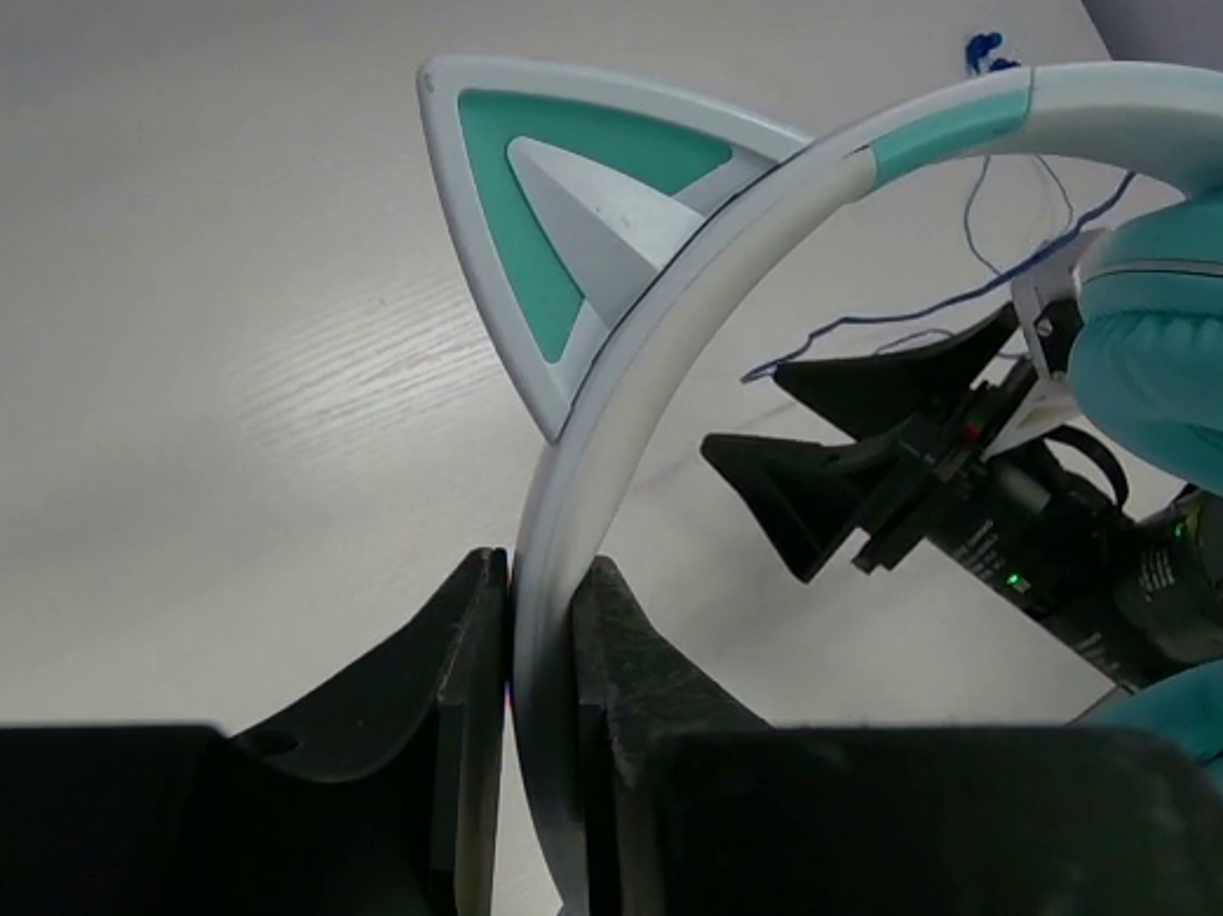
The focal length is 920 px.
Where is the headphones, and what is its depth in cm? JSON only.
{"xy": [620, 207], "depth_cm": 12.0}
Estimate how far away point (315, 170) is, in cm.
51.0
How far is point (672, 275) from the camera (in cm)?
12.0
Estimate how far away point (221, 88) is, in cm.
50.2
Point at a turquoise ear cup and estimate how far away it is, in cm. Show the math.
Location: (1184, 351)
Opposite edges: (1153, 464), (1222, 191)
Span in the image = √((1222 − 1153)² + (464 − 191)²) = 282 px
Real span ≈ 4.4 cm
Distance = focal length × real span / span in the image = 920 × 4.4 / 282 = 14.4 cm
